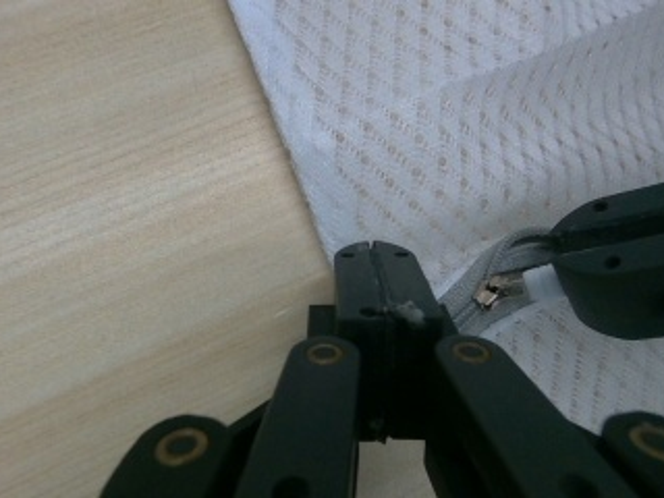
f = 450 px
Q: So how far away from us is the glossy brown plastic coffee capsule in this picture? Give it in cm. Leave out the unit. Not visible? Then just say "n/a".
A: n/a
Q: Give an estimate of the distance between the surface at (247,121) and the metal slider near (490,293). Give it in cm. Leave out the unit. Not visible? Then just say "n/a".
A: 7.3
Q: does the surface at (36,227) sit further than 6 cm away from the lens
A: Yes
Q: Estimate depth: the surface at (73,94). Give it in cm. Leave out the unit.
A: 11.0
